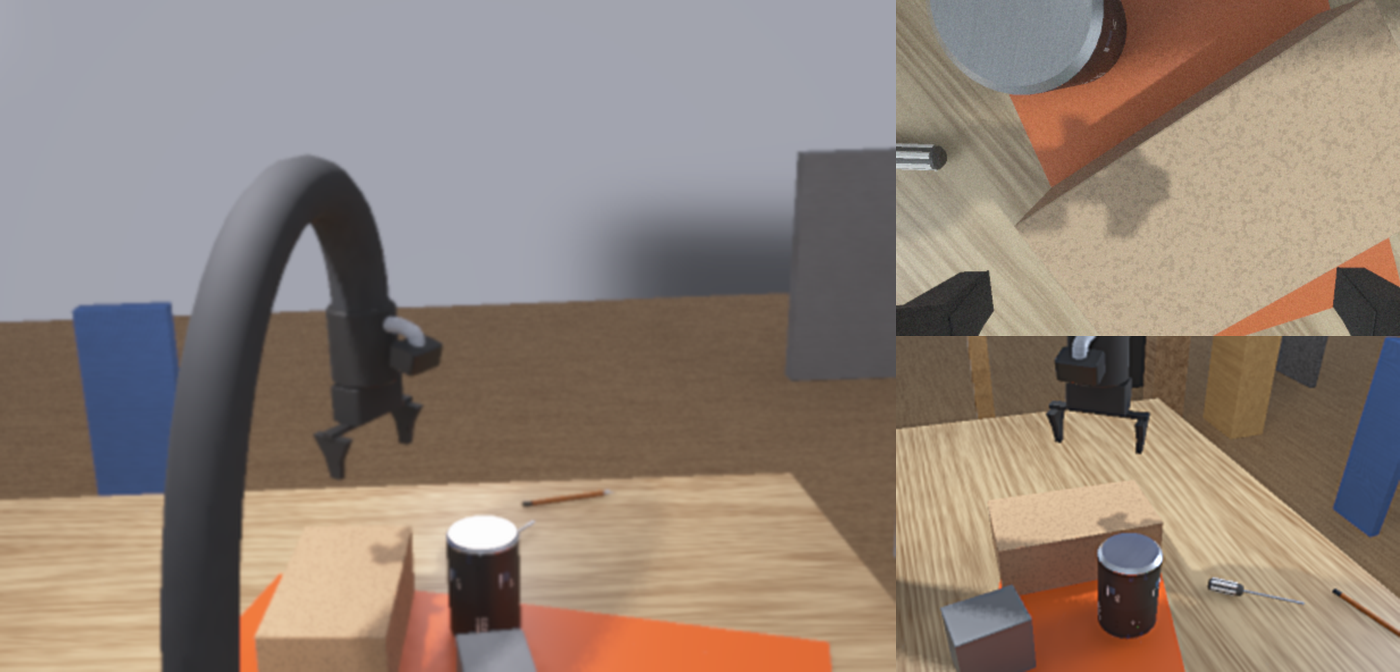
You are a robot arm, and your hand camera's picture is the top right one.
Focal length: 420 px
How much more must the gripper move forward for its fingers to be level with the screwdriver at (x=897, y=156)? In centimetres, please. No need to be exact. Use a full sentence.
The forward offset of the screwdriver at (x=897, y=156) from the gripper's fingertips along the gripper's axis is 18 cm.
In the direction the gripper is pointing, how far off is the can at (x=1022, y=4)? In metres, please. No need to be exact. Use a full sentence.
In the pointing direction, the distance still to close between the jaws and the can at (x=1022, y=4) is 0.08 m.
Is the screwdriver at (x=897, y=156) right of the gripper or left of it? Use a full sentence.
In this image, the screwdriver at (x=897, y=156) sits on the gripper's left.
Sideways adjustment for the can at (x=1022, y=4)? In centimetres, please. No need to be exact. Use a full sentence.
Compared with the fingertips, the can at (x=1022, y=4) sits off to the side by 6 cm to the left.
